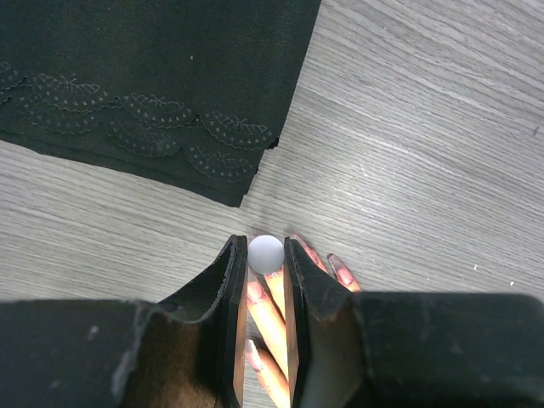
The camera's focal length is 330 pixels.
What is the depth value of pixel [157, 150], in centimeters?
Approximately 15.6 centimeters.
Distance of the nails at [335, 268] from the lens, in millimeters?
Approximately 203 millimeters.
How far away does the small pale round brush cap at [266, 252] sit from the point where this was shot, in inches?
Approximately 6.0 inches.
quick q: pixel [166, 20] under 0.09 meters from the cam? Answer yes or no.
No.
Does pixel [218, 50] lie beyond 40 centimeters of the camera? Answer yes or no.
No.
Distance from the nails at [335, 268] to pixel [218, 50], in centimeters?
Approximately 13.6 centimeters.
